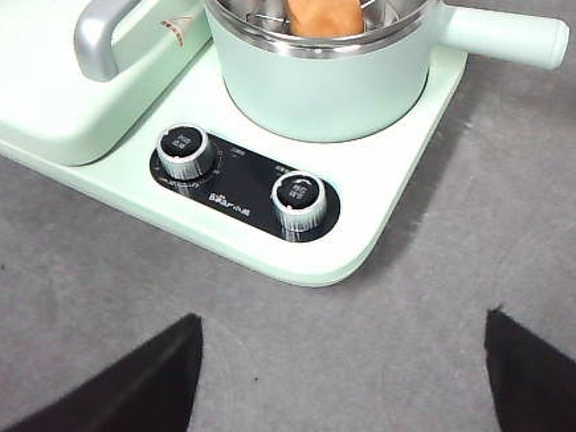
### What depth would a depth sensor at the camera report for the point @ (x=321, y=86)? Answer in a sentence.
From where the picture was taken, the point @ (x=321, y=86) is about 35.6 cm away.

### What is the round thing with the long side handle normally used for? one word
Cooking

### Would you say the spot at (x=568, y=122) or the spot at (x=550, y=418) is farther from the camera? Answer in a sentence.
Of the two, the spot at (x=568, y=122) and the spot at (x=550, y=418), the farther is the spot at (x=568, y=122).

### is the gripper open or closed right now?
Open, fingers wide apart

### From where the camera stands, is the spot at (x=433, y=239) or the spot at (x=495, y=347) closer? Answer in a sentence.
Looking at the spot at (x=433, y=239) and the spot at (x=495, y=347), the camera sits closer to the spot at (x=495, y=347).

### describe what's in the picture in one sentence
A mint green countertop cooker with two control knobs and a pot holding a wire rack and an orange-brown item sits on a grey surface, with dark gripper fingers at the bottom edges.

